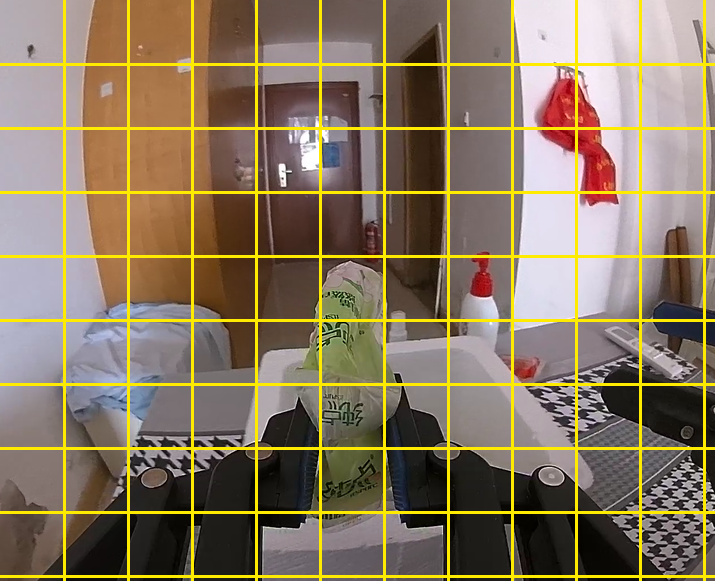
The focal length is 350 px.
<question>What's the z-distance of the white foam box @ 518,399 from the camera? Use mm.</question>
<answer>Approx. 197 mm.</answer>
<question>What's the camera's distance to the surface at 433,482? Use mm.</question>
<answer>Approx. 70 mm.</answer>
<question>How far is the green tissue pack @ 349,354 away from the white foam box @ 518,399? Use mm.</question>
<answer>Approx. 156 mm.</answer>
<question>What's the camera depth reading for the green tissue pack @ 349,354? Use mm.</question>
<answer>Approx. 93 mm.</answer>
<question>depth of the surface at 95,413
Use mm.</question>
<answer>Approx. 850 mm.</answer>
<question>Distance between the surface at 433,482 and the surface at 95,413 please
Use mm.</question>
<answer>Approx. 1223 mm.</answer>
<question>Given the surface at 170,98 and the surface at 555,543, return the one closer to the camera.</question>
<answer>The surface at 555,543.</answer>
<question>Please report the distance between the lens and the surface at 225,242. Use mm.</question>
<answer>Approx. 1426 mm.</answer>
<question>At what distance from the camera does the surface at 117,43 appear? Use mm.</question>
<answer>Approx. 892 mm.</answer>
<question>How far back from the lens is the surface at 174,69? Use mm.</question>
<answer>Approx. 1005 mm.</answer>
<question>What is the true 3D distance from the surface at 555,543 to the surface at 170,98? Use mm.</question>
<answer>Approx. 1477 mm.</answer>
